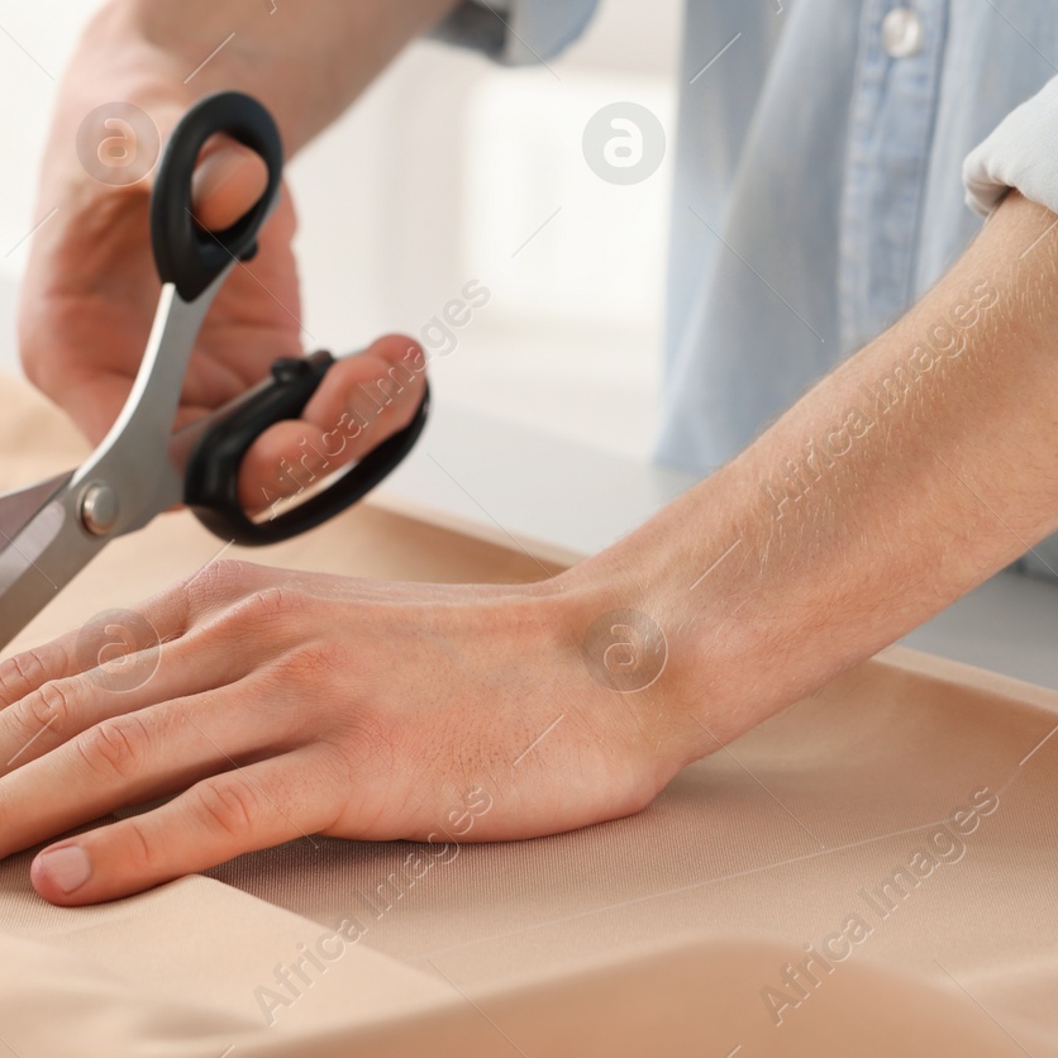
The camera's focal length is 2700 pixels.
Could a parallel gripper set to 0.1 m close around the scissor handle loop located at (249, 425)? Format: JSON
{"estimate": true}

